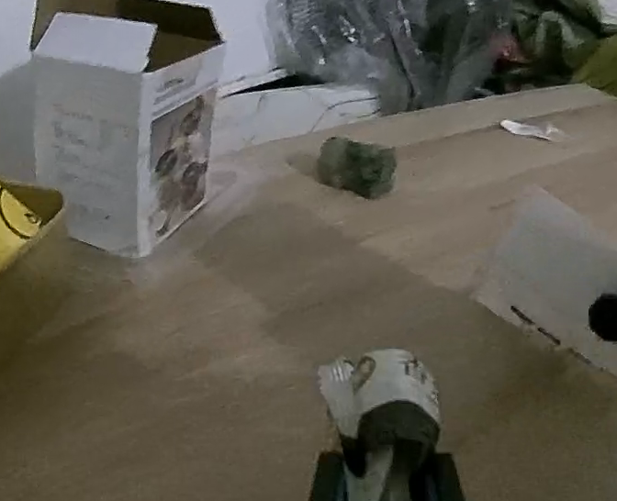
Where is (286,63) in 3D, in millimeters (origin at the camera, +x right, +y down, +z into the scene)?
(-39, -282, 820)

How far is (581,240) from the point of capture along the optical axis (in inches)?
7.90

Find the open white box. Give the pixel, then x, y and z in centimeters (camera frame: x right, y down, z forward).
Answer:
(126, 140), at (-10.6, -6.5, 31.2)

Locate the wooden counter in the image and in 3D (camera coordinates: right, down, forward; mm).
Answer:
(112, 452), at (-90, 88, 232)

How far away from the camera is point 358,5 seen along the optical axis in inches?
29.54

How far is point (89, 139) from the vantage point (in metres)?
0.319

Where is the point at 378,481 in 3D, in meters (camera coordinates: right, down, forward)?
(0.013, 0.046, 0.105)

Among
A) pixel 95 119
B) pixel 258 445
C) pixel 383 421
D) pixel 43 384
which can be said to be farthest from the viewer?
pixel 95 119

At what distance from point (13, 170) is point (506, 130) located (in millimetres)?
547

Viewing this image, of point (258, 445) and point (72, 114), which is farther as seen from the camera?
point (72, 114)

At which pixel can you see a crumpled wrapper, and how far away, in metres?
[383,411], 0.115 metres

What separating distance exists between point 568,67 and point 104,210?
80.9cm

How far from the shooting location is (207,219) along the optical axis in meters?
0.400

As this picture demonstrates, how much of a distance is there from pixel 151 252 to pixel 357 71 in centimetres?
54.1

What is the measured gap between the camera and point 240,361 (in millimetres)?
284

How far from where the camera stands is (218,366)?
28.1cm

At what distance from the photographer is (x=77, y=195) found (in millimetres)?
344

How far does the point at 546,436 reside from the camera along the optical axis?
24.3 centimetres

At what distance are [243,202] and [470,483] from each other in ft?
0.889

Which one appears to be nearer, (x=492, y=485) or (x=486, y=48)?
(x=492, y=485)
